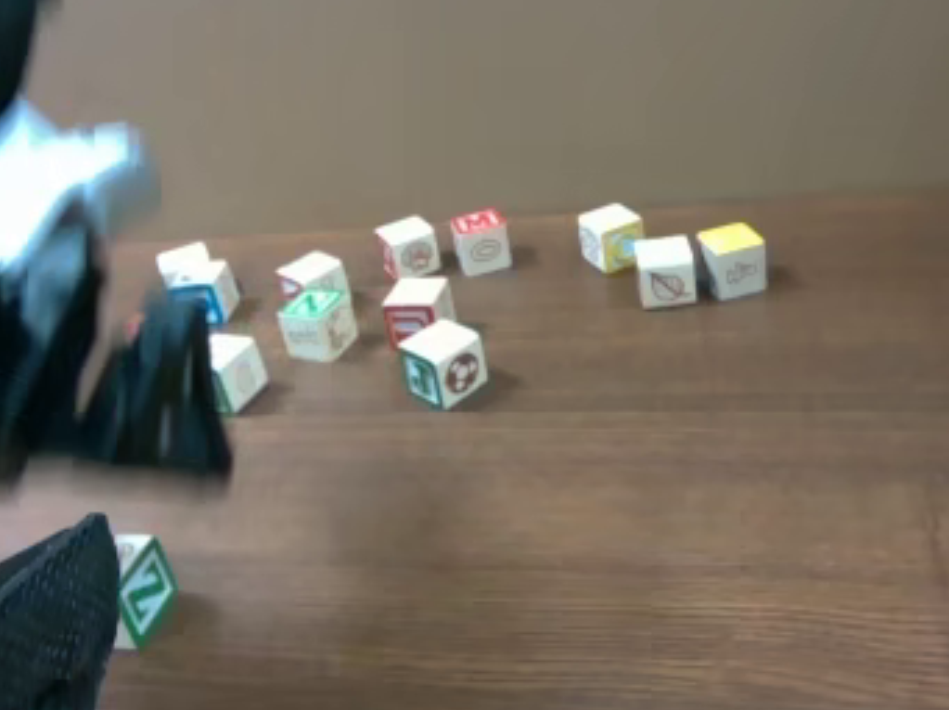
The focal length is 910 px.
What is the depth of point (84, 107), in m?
0.660
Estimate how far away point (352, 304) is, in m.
0.556
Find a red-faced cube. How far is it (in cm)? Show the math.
Position in the image: (416, 302)
Edges: (386, 315), (450, 298)
Size in pixels = √((450 - 386)² + (315 - 298)²) = 66 px
Actual size ≈ 3.7 cm
Depth = focal length × actual size / size in pixels = 910 × 3.7 / 66 = 51.0 cm
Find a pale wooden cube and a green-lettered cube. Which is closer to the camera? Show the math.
Pale wooden cube: at (441, 352), depth ≈ 44.2 cm
Green-lettered cube: at (146, 574), depth ≈ 33.6 cm
Compare the depths: 33.6 < 44.2
Answer: green-lettered cube
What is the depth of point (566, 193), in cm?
64.5
